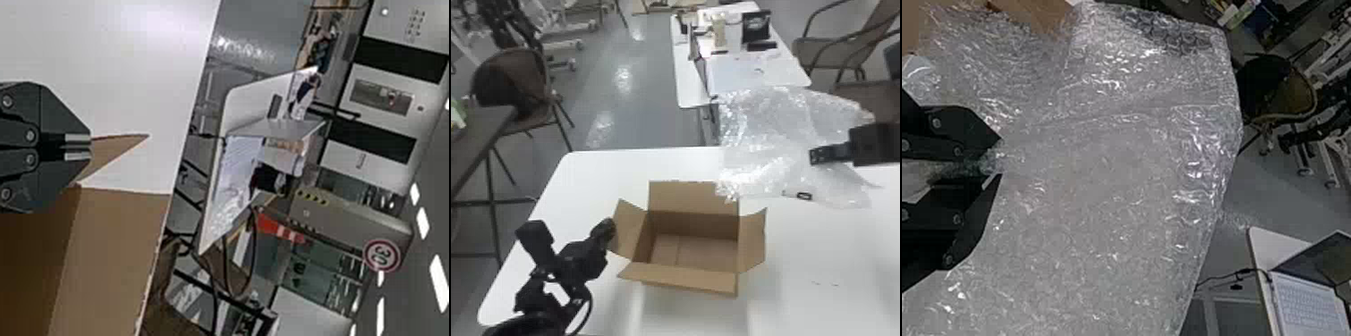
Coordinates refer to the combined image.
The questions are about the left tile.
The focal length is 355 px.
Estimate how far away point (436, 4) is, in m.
8.68
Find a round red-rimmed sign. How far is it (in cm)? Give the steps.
Position in the image: (382, 255)
Edges: (364, 256), (400, 256)
Span in pixels = 400 - 364 = 36 px
Real span ≈ 44.0 cm
Depth = focal length × real span / span in pixels = 355 × 44.0 / 36 = 433.9 cm
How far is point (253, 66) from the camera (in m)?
3.21
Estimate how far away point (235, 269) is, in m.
2.19
